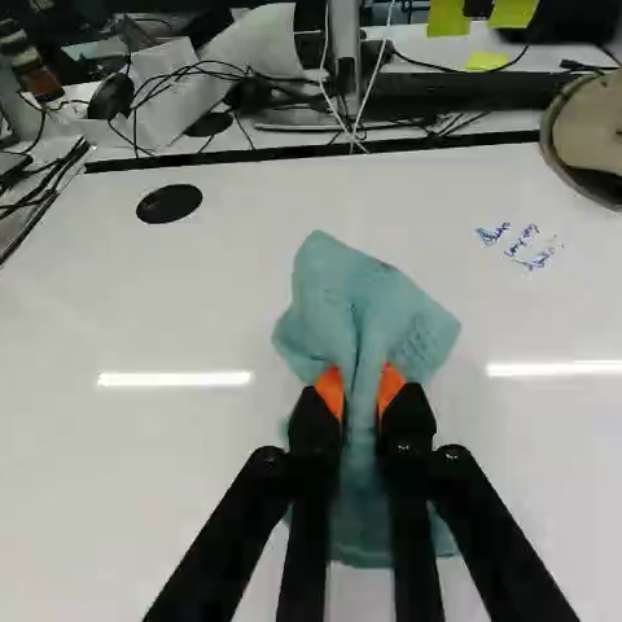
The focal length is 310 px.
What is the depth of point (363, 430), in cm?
12.8
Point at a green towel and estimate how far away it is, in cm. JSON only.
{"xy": [359, 316], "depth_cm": 15.8}
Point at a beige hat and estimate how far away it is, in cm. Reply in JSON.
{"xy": [614, 132], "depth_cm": 43.6}
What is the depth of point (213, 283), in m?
0.34
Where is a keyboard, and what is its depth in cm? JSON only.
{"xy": [411, 96], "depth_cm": 50.3}
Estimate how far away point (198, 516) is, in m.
0.21
